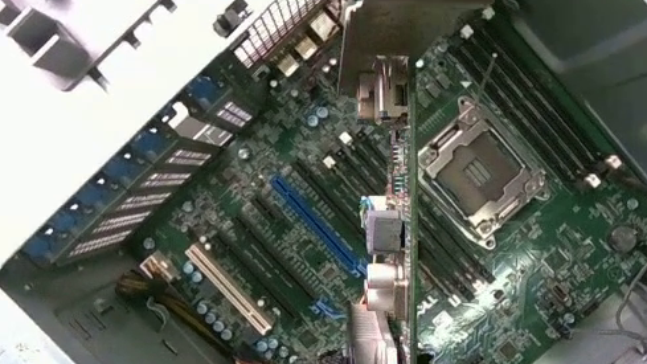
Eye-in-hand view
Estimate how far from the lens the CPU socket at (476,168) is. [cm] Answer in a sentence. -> From where the picture was taken, the CPU socket at (476,168) is about 39.3 centimeters away.
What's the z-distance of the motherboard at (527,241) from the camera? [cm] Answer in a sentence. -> The z-distance from the camera to the motherboard at (527,241) is 40.0 centimeters.
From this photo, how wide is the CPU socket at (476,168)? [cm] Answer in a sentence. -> Side to side, the width of the CPU socket at (476,168) is about 8.2 centimeters.
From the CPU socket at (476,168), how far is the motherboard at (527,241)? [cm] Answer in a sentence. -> The estimated distance from the motherboard at (527,241) to the CPU socket at (476,168) is 6.9 centimeters.
